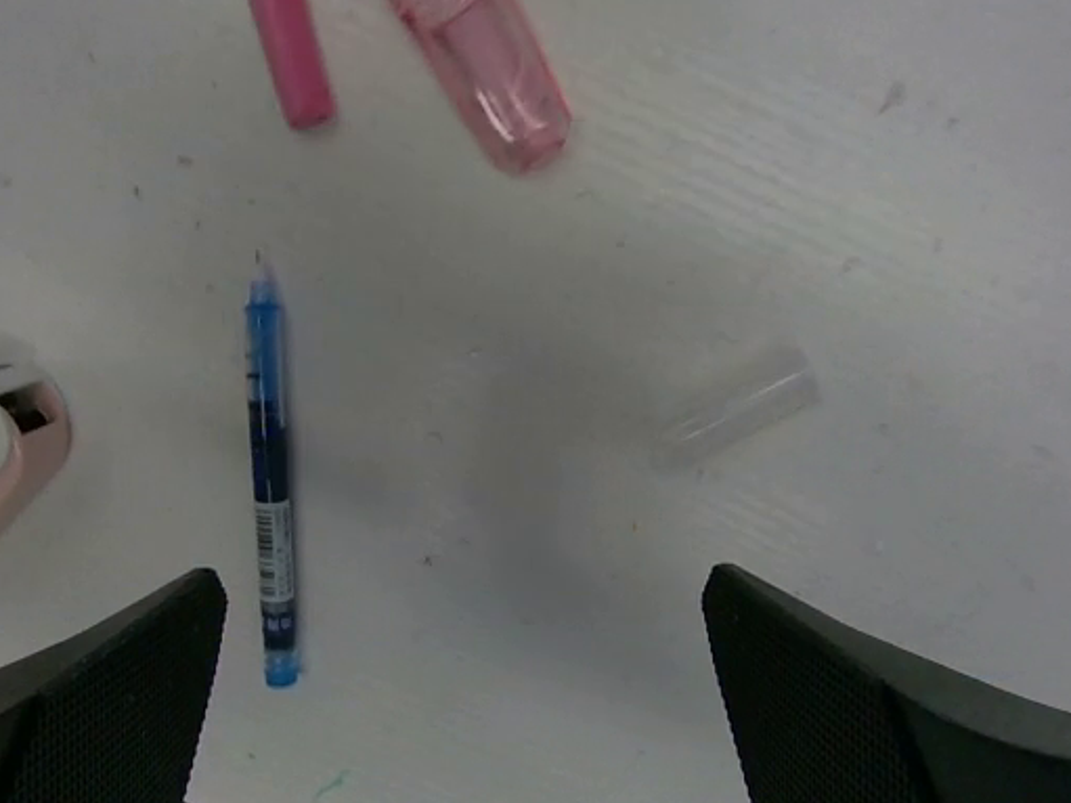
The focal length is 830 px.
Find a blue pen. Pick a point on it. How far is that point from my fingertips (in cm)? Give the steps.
Where the fingertips would meet: pixel (465, 569), depth ≈ 14.9 cm
Blue pen: pixel (269, 424), depth ≈ 21.8 cm
Forward = object depth - fingertip depth = 21.8 - 14.9 = 6.9 cm
Right of the fingertips ≈ -5.3 cm
Down from the fingertips ≈ -3.0 cm
Distance = √(forward² + right² + down²) = √(6.9² + (-5.3)² + (-3.0)²) = 9.2 cm
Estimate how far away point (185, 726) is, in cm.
13.1
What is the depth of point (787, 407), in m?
0.21
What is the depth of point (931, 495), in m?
0.21
